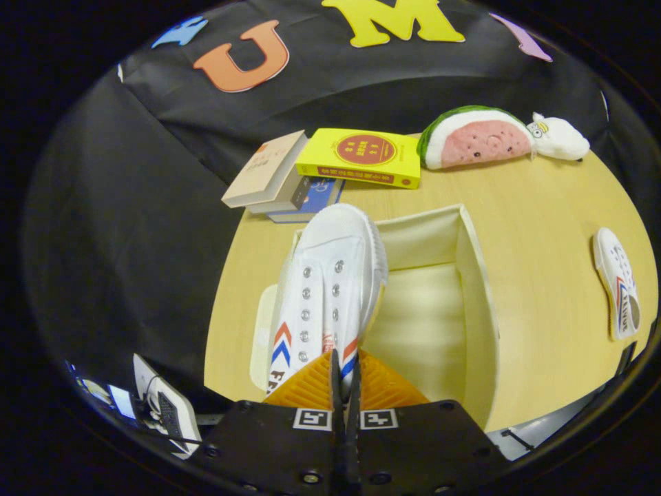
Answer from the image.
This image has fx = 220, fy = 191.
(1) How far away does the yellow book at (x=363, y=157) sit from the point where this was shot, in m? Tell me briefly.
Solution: The yellow book at (x=363, y=157) sits 0.456 metres from the camera.
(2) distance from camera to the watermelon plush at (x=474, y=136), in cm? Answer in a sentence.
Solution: The distance from the camera to the watermelon plush at (x=474, y=136) is 33.8 centimetres.
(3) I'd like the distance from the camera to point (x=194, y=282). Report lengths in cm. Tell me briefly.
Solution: Along the camera's viewing axis, point (x=194, y=282) is 82.0 centimetres out.
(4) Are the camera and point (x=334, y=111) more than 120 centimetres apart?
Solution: nope
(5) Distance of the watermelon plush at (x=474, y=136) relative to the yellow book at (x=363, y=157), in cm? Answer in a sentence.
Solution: The estimated distance from the watermelon plush at (x=474, y=136) to the yellow book at (x=363, y=157) is 25.8 centimetres.
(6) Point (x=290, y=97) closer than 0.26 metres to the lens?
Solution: nope
